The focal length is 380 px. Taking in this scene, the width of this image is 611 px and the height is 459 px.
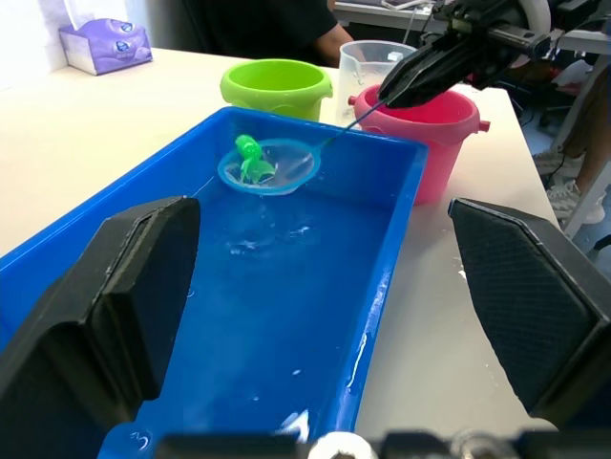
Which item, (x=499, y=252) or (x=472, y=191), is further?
(x=472, y=191)

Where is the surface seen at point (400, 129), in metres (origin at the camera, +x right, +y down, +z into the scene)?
(0.075, -0.076, 0.293)

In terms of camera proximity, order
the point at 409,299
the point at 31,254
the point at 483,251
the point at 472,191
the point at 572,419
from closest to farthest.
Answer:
1. the point at 572,419
2. the point at 483,251
3. the point at 31,254
4. the point at 409,299
5. the point at 472,191

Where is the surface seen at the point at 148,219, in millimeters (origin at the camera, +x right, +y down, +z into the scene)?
(-30, -1, 72)

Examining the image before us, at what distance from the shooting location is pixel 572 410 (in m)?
0.061

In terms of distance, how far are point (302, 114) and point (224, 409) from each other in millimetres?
288

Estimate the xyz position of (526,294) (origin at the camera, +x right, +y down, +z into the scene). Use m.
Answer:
(0.040, 0.012, 0.068)

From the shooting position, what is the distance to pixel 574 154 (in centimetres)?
141.2

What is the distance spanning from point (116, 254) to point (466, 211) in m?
0.075

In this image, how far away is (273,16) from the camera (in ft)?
2.912

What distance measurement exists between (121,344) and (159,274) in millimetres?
13

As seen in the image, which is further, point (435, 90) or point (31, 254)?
point (435, 90)

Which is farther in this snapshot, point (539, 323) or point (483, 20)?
point (483, 20)

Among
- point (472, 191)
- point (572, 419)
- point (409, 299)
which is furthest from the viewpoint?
point (472, 191)

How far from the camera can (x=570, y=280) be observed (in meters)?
0.061

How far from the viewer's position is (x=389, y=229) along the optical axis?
9.37 inches

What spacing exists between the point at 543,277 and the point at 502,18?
0.821 feet

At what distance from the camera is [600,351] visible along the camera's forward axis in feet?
0.185

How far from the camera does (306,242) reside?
308mm

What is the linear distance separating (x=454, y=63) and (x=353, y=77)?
201 millimetres

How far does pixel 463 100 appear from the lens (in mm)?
307

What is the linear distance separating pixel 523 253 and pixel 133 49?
2.613 feet

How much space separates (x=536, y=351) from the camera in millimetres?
66
